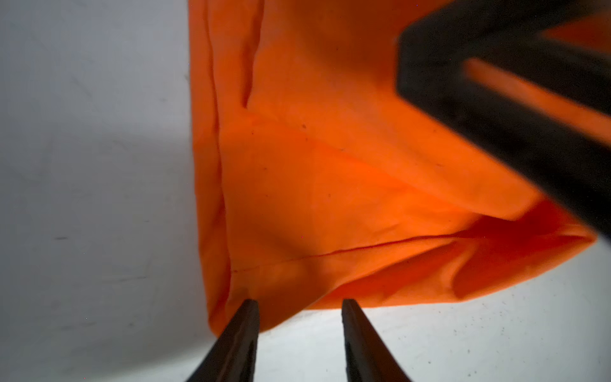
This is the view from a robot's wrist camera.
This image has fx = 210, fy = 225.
What is the distance between the spot at (x=85, y=99) and the spot at (x=316, y=78), measured point to point? Report lengths in mm. Return JSON.
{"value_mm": 92}
What is the distance between the spot at (x=410, y=303) and the spot at (x=413, y=359), measured point to point? Report lengths in mm. Return JSON.
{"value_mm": 39}
What is the distance between the spot at (x=90, y=171) and the spot at (x=160, y=258), measured point to point? Report lengths in mm. Return JSON.
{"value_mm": 43}
Does the spot at (x=90, y=171) or the spot at (x=410, y=303) sit farther from the camera? Return JSON.
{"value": "spot at (x=410, y=303)"}
